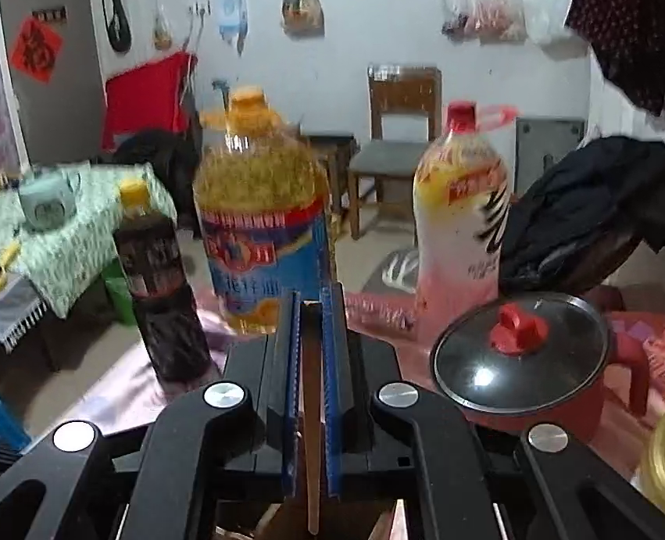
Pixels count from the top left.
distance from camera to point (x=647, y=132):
1.10m
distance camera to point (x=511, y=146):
2.35m
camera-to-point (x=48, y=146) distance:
2.47m
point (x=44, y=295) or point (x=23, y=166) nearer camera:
Point (x=44, y=295)
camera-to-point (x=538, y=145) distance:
2.27m
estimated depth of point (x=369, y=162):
2.31m
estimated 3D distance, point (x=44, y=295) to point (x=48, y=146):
1.48m
